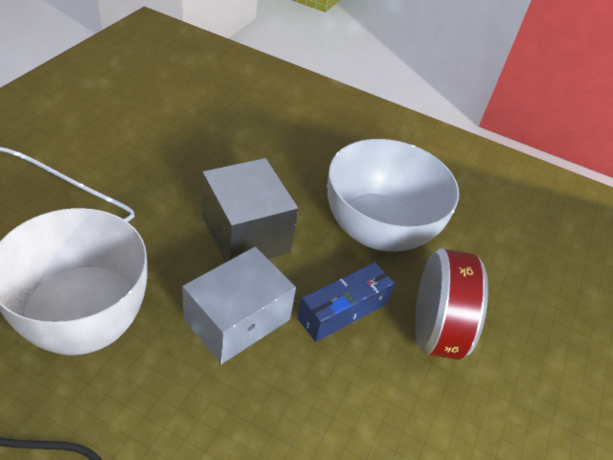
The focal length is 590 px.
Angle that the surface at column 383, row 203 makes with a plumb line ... 90 deg
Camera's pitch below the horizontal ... 46 deg
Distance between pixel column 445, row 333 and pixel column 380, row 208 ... 19.1 centimetres
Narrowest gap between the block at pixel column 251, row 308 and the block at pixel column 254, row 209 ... 1.7 centimetres
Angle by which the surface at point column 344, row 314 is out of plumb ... 1 deg
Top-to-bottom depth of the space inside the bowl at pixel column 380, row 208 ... 5.4 centimetres
